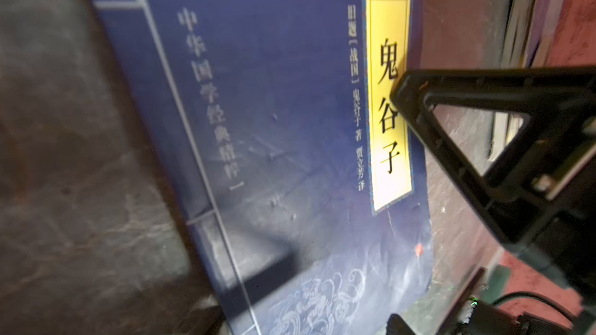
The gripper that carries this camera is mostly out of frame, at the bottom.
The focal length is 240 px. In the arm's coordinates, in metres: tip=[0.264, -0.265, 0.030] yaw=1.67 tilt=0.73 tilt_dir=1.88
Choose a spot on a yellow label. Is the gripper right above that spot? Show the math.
Yellow label: pixel (387, 5)
Spot straight below the gripper: (279, 305)
Gap right in the picture ≈ 0.056 m
Gap up in the picture ≈ 0.117 m
Picture right, in the arm's axes = (cos(yaw), sin(yaw)) = (cos(1.67), sin(1.67)) = (-0.099, 0.995)
Picture up, in the arm's axes = (-sin(yaw), cos(yaw)) = (-0.995, -0.099)
Move = gap right × picture right + gap up × picture up = 0.056 × (-0.099, 0.995) + 0.117 × (-0.995, -0.099) = (-0.122, 0.044) m
New position = tip + move = (0.264, -0.265) + (-0.122, 0.044) = (0.142, -0.221) m
Distance to move = √((-0.122)² + 0.044²) = 0.130 m
Lined up (within 0.02 m)? 0.130 ≥ 0.02, so no
